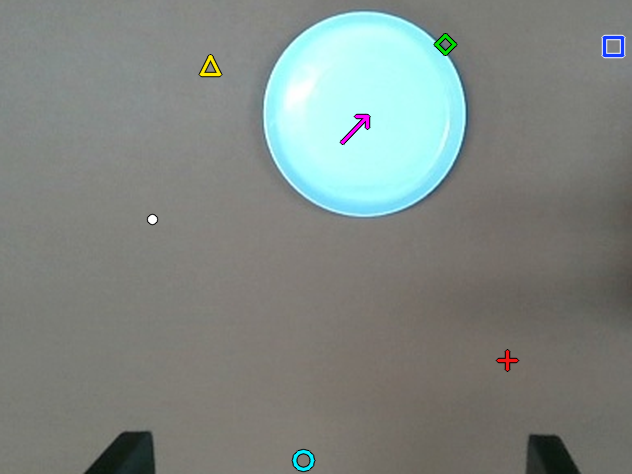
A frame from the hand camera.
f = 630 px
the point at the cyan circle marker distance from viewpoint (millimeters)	666
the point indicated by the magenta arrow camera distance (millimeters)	593
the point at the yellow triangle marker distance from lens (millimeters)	605
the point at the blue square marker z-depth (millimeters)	565
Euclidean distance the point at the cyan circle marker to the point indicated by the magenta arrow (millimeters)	360
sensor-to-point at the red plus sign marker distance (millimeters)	628
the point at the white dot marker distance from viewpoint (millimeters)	637
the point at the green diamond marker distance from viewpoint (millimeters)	581
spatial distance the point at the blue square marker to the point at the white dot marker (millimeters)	472
